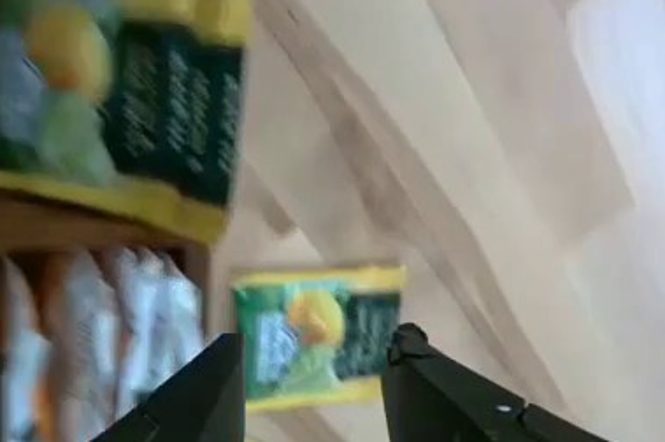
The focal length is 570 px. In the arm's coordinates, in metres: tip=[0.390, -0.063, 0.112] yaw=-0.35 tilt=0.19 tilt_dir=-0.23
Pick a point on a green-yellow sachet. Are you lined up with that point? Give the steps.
Green-yellow sachet: at (107, 92)
Going straight down, the gripper lands at: (239, 214)
Gap right in the image: about -0.042 m
Gap up in the image: about 0.048 m
Image right, in the arm's axes = (cos(yaw), sin(yaw)) = (cos(-0.35), sin(-0.35)) = (0.939, -0.343)
Image up, in the arm's axes = (-sin(yaw), cos(yaw)) = (0.343, 0.939)
Move = gap right * image right + gap up * image up = -0.042 * (0.939, -0.343) + 0.048 * (0.343, 0.939) = (-0.023, 0.059) m
Goal = tip + move = (0.390, -0.063) + (-0.023, 0.059) = (0.367, -0.004) m
Length of the move = sqrt((-0.023)^2 + 0.059^2) = 0.063 m
Lined up (within 0.02 m)? 0.063 >= 0.02, so no
